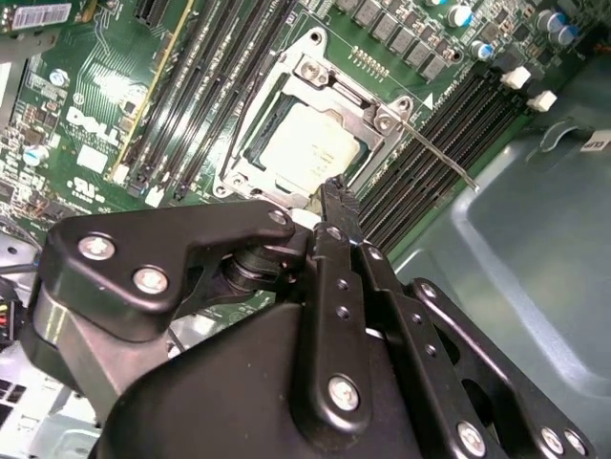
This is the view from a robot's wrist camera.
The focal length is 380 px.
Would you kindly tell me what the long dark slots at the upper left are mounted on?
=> a green circuit board
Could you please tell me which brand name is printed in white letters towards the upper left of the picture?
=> Dell
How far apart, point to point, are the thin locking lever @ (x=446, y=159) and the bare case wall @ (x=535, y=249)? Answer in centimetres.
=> approximately 6.6cm
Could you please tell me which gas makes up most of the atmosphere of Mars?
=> carbon dioxide
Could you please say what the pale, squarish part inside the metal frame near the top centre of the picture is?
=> a computer processor (CPU)
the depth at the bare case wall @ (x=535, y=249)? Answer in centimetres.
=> approximately 17.1cm
